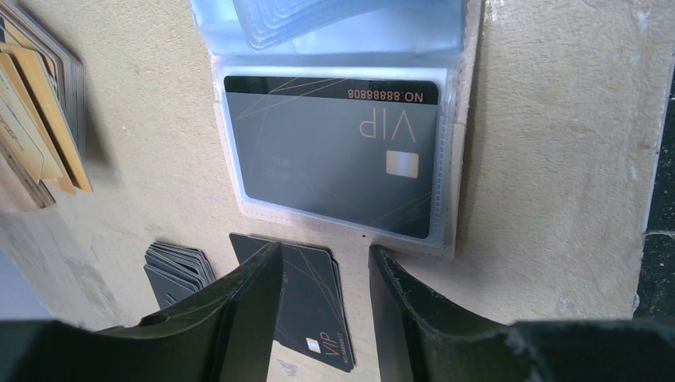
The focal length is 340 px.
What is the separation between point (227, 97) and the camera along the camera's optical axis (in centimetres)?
13.8

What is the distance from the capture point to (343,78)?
0.362ft

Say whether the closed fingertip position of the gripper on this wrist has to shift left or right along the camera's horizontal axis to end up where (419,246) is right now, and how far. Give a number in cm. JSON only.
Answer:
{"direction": "right", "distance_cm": 3.7}

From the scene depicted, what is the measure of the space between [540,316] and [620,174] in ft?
0.20

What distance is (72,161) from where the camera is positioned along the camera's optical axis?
207 mm

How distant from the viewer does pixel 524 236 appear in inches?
4.57

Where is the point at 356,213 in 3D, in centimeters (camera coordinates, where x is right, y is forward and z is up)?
(0.5, 13.3, -0.8)

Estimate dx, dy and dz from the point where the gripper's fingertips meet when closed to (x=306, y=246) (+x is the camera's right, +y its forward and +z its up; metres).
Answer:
(-0.010, 0.022, -0.002)

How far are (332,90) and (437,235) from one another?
0.204ft

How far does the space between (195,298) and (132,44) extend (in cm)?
14.0

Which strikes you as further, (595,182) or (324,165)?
(324,165)

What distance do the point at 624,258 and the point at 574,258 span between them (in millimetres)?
13

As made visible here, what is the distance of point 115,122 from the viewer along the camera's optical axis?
20.1cm

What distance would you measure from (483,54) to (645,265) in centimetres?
8.1

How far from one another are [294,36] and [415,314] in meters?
0.10

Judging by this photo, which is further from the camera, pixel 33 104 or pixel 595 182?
pixel 33 104

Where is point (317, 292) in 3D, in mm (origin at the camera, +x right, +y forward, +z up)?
(-13, 181, -52)

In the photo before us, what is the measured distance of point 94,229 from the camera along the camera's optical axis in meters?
0.29

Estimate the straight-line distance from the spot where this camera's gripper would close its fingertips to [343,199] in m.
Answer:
0.03

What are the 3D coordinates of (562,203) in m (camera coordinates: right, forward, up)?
(0.068, 0.106, -0.003)

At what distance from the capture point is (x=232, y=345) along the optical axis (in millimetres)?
77

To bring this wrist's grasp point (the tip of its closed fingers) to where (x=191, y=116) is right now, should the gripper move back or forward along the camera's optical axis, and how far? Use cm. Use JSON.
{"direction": "forward", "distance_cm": 1.9}

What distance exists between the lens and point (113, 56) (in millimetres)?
173

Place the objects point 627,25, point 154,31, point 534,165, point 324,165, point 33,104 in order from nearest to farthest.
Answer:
point 627,25, point 534,165, point 324,165, point 154,31, point 33,104

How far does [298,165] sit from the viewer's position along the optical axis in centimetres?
13.6

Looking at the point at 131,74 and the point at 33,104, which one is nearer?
the point at 131,74

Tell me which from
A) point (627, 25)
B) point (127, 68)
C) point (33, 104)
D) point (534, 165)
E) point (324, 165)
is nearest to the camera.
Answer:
point (627, 25)
